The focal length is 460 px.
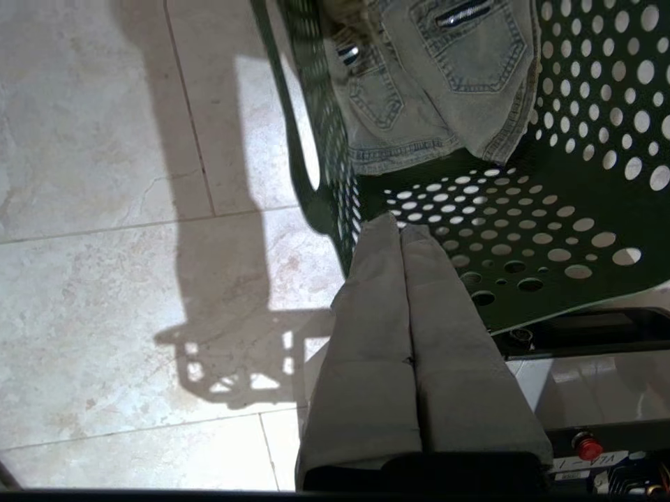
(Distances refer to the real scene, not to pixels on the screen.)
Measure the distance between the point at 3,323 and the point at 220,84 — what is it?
1.475ft

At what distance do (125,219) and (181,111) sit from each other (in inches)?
6.22

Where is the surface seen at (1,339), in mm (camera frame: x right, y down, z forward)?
(-467, 125, 650)

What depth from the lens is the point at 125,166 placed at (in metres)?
0.56

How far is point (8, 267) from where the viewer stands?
1.999ft

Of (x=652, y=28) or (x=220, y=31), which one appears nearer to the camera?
(x=652, y=28)

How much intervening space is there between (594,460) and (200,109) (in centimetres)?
58.6

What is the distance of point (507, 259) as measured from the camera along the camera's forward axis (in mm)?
377

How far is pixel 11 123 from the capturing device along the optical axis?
1.771 ft

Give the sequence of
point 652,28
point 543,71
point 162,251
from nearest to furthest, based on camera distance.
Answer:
point 652,28 → point 543,71 → point 162,251

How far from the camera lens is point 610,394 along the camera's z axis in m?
0.42

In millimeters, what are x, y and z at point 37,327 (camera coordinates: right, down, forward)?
(-415, 107, 646)

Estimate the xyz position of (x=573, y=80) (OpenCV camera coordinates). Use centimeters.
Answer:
(23.1, -16.5, 42.8)

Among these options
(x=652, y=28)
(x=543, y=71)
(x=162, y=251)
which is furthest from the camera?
(x=162, y=251)

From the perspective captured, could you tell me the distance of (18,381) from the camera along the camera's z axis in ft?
2.22

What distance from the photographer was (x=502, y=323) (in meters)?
0.31

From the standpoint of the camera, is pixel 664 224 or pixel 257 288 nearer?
pixel 664 224

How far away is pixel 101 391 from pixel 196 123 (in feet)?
1.42

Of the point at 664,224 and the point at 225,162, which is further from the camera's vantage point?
the point at 225,162

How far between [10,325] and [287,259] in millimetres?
397

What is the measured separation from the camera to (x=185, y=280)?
62.6 cm

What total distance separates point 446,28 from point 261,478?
0.73 metres

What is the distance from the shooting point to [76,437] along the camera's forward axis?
0.72 m
